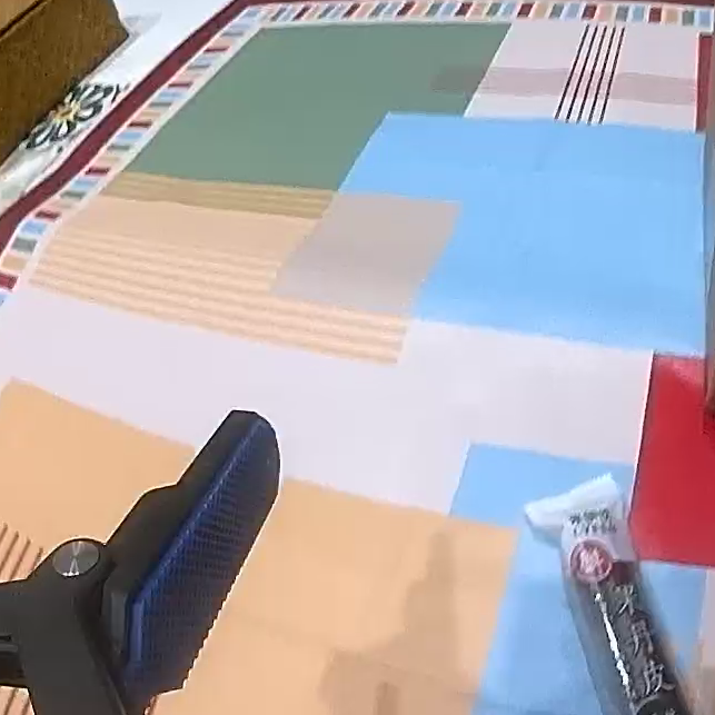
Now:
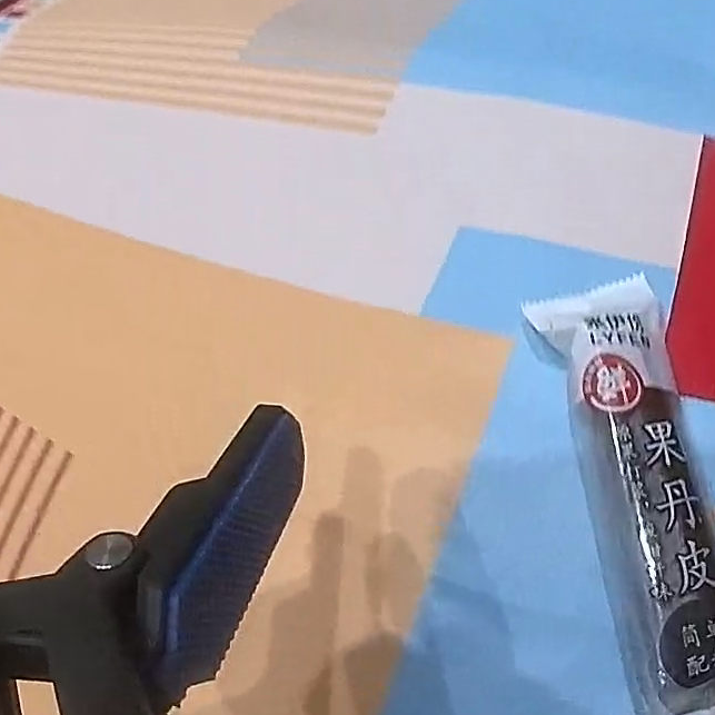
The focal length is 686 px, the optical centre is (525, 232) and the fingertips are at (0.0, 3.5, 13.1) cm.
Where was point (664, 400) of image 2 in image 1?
[628, 568]
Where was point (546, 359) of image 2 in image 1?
[543, 541]
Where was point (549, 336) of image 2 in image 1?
[544, 528]
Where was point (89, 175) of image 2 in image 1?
[155, 392]
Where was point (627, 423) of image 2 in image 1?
[603, 587]
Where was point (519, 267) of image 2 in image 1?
[518, 474]
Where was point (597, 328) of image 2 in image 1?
[578, 523]
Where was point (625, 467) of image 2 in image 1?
[603, 615]
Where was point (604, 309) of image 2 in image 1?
[582, 507]
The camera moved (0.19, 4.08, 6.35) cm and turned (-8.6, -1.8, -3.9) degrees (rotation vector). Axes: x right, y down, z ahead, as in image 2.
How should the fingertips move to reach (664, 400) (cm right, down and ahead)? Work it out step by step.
Same point in image 1: (628, 568)
Lens distortion: too large to triangulate
Estimated depth ≈ 14.1 cm
Right of the camera ≈ 3.0 cm
Down from the camera ≈ 3.6 cm
From the fingertips = (right, down, depth) − fingertips = (3.0, 3.6, 14.1) − (0.0, 3.5, 13.1) = (3.0, 0.1, 1.0) cm
Would the fingertips close on that exact spot? maybe
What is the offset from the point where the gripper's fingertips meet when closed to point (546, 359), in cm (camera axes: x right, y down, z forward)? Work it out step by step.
Same point in image 1: (543, 541)
Lens distortion: too large to triangulate
Estimated depth ≈ 16.4 cm
Right of the camera = (x − centre x) × depth ÷ focal length = (546 − 525) × 16.4 ÷ 686 = 0.5 cm
Down from the camera = (y − centre y) × depth ÷ focal length = (359 − 232) × 16.4 ÷ 686 = 3.0 cm
From the fingertips = (right, down, depth) − fingertips = (0.5, 3.0, 16.4) − (0.0, 3.5, 13.1) = (0.5, -0.5, 3.3) cm
Would the fingertips close on that exact spot? no
